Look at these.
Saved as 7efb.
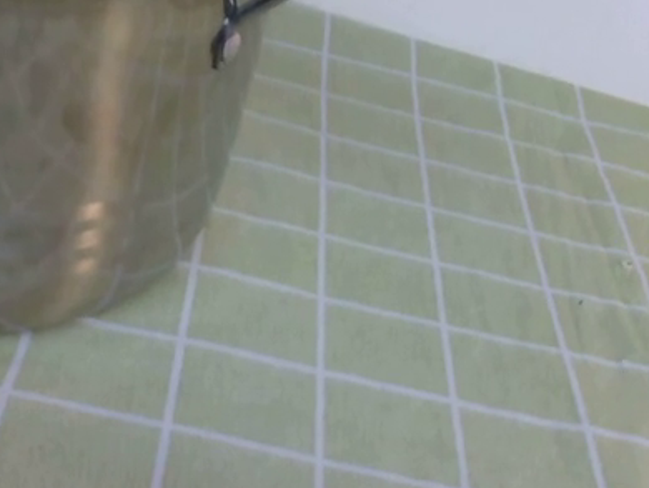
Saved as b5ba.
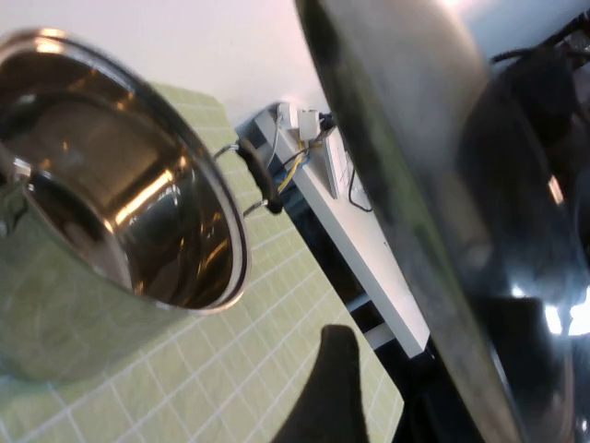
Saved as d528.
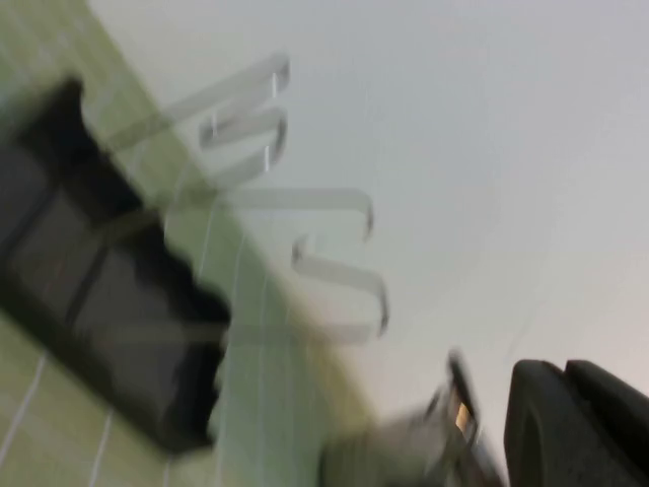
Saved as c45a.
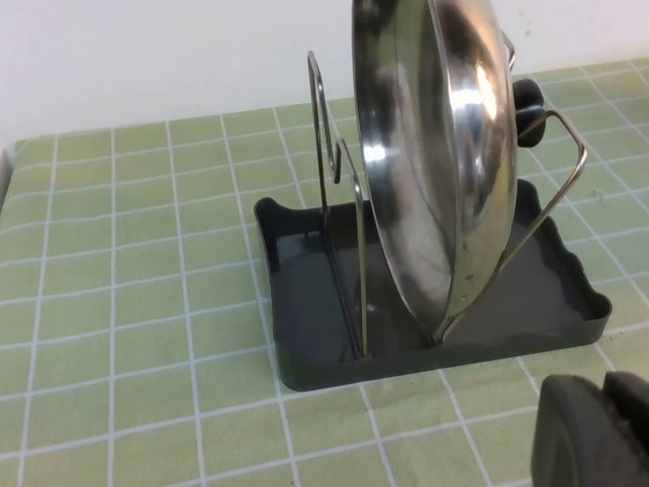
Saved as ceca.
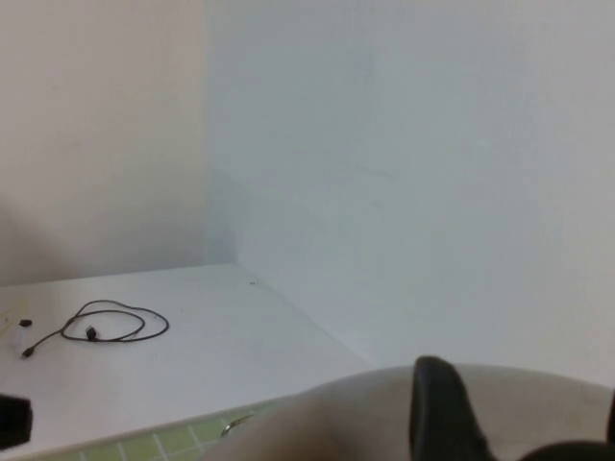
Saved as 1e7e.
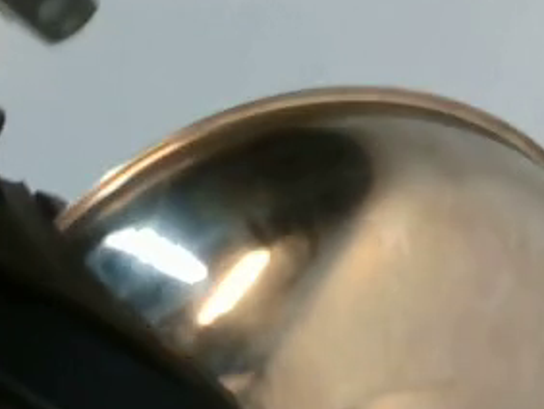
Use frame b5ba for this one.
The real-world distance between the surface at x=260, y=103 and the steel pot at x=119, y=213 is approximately 64cm.
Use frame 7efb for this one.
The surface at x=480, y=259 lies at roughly 44cm from the camera.
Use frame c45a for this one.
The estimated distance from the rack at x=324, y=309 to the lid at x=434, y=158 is 12cm.
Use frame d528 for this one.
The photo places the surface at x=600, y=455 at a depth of 8cm.
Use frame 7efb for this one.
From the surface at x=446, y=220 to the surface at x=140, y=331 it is 17cm.
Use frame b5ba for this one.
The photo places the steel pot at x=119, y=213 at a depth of 51cm.
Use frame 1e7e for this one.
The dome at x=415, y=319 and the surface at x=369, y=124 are 5cm apart.
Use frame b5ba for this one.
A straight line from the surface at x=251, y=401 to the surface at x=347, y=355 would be 47cm long.
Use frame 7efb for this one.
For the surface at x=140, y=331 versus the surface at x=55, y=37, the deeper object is the surface at x=140, y=331.
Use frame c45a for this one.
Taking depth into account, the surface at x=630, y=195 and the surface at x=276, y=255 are 27cm apart.
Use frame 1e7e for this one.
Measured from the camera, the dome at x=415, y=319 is 27cm away.
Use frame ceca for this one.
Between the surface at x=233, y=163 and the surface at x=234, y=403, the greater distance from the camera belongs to the surface at x=233, y=163.
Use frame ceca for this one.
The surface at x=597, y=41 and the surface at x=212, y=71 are 71cm apart.
